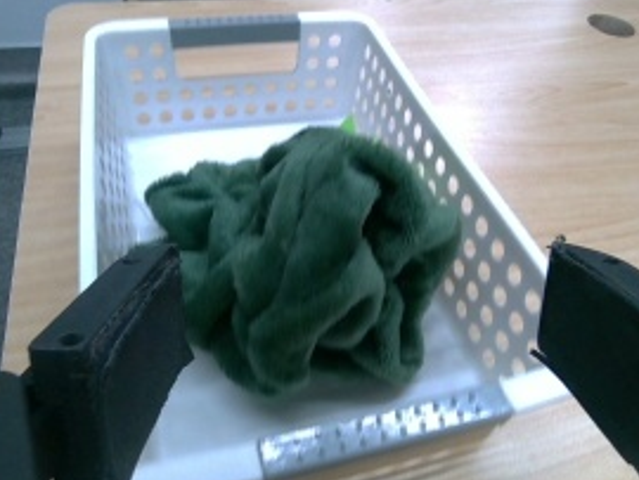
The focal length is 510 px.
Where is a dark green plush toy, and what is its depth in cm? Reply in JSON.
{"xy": [315, 235], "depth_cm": 17.4}
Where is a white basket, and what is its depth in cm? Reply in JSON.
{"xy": [325, 431], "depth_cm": 14.9}
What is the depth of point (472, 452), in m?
0.223
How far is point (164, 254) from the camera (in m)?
0.092
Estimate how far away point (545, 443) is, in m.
0.229
